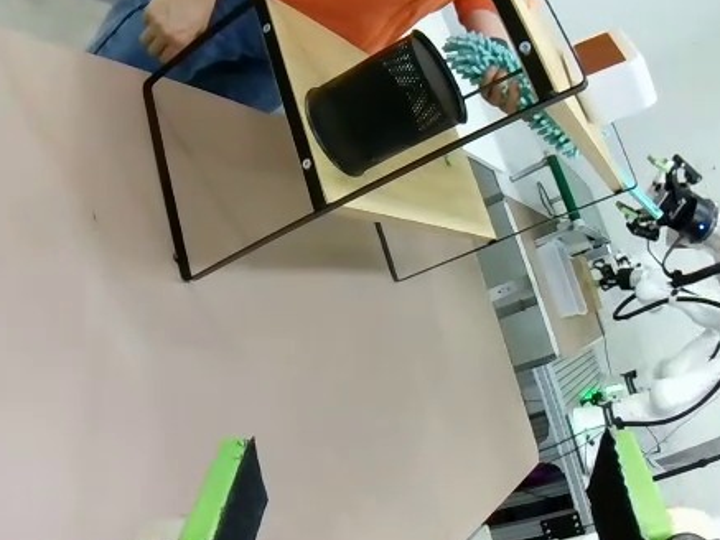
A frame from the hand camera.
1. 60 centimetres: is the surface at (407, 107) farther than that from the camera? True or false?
False
